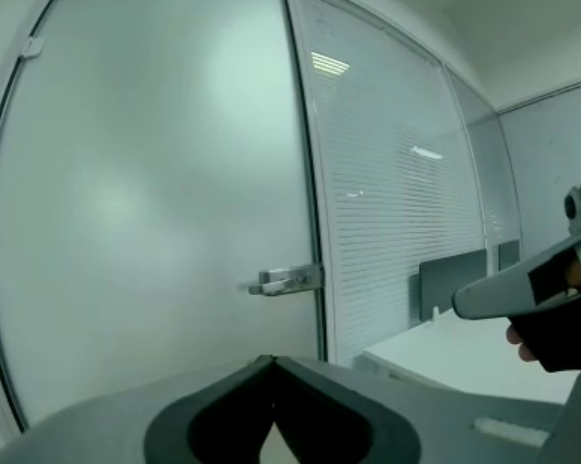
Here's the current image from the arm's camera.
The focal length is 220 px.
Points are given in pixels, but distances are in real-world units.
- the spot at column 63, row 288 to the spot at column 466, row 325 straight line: 119.9 centimeters.
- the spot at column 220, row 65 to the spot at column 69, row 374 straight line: 89.4 centimeters.
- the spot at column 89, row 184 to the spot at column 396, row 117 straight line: 108.9 centimeters.
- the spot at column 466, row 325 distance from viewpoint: 68.4 centimeters.
